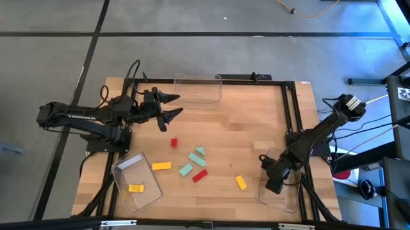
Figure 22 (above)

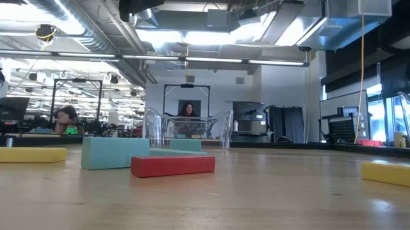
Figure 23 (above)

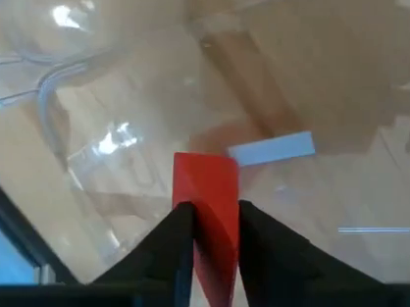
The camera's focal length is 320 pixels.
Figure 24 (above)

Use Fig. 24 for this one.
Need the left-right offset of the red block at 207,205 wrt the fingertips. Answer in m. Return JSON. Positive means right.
{"right_m": -0.005}

